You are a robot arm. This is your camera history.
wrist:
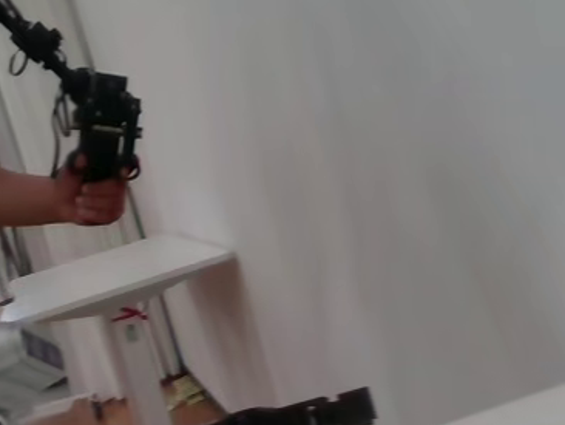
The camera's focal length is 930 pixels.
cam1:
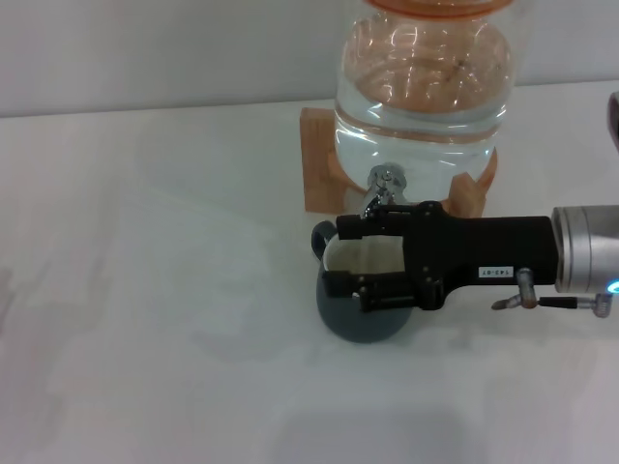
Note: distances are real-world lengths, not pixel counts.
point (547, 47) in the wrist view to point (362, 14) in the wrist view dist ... 35.8 cm.
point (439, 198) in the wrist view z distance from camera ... 107.7 cm.
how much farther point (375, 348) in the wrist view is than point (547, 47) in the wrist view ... 61.0 cm.
